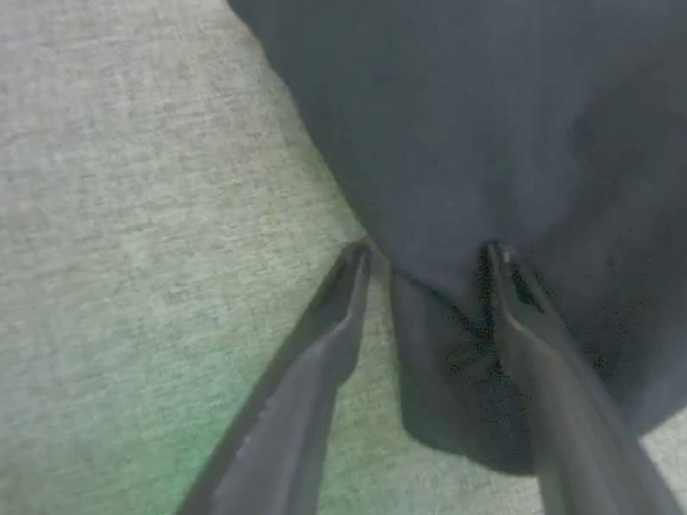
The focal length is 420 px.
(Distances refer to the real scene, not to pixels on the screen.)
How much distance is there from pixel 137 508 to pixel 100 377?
31 mm

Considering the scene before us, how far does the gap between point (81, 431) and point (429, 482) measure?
8.1 cm

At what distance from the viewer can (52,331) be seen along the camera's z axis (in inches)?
4.13

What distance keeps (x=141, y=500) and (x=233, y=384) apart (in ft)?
0.107

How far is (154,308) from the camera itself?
105mm

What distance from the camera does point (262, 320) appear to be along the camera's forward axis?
0.105 metres

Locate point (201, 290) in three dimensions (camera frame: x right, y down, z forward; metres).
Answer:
(-0.032, 0.007, 0.104)

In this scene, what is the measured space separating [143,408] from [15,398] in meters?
0.028

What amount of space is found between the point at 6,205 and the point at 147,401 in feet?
0.175

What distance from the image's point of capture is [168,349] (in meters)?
0.106

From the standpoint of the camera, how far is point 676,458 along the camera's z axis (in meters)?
0.109

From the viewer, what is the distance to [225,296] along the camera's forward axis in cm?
10.4

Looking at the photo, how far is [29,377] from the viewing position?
10.6cm

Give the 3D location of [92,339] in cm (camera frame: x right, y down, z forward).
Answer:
(-5.6, 1.8, 10.5)

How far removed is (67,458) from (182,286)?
4.6 centimetres

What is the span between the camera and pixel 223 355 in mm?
106

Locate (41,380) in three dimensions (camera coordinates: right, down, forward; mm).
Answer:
(-67, 27, 106)

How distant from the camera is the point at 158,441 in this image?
0.349 feet
